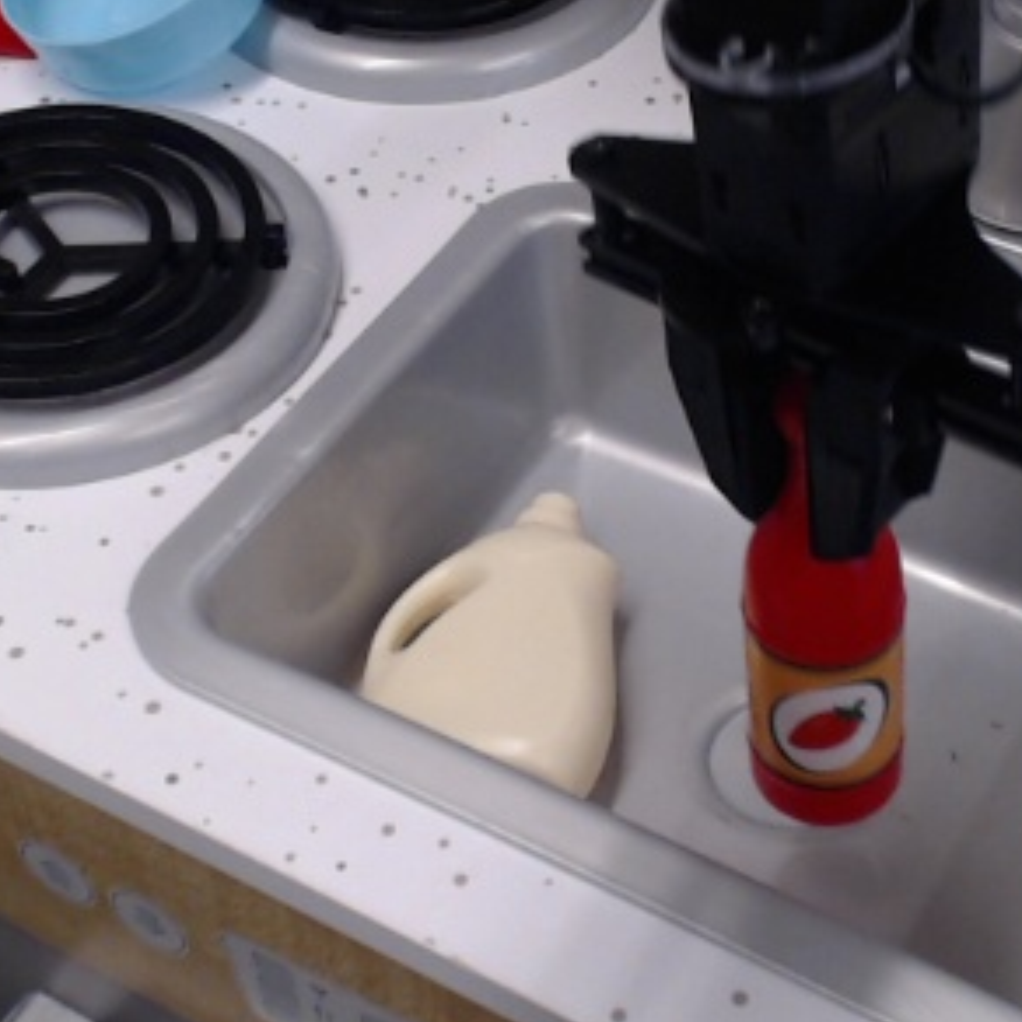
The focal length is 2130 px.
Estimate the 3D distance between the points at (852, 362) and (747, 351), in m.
0.03
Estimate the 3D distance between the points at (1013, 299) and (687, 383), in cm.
7.0
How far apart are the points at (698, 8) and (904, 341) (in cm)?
6.9
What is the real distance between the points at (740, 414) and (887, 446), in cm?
4.0
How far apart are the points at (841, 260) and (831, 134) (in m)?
0.03
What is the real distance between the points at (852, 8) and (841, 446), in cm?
8.4
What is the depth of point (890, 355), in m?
0.36
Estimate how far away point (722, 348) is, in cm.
38.4
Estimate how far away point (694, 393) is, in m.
0.39
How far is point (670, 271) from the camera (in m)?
0.39
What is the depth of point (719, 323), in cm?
37.9
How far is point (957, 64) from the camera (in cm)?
35.6
